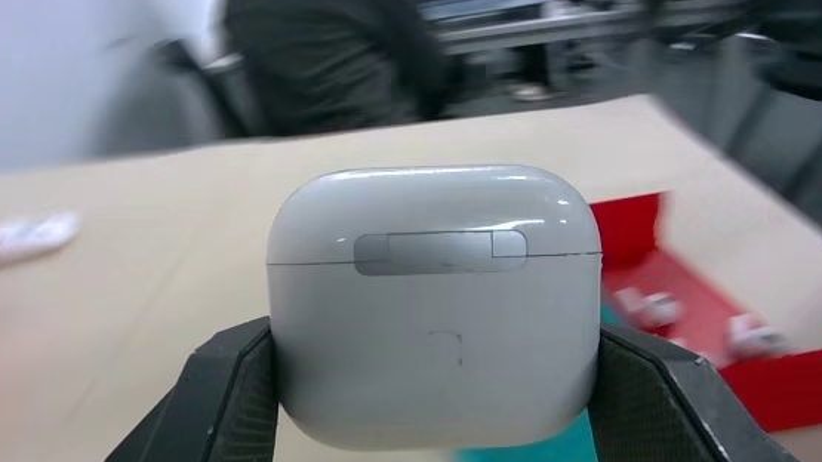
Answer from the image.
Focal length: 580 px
The width of the white case at (436,290) is 5 cm.
The depth of the white case at (436,290) is 9 cm.
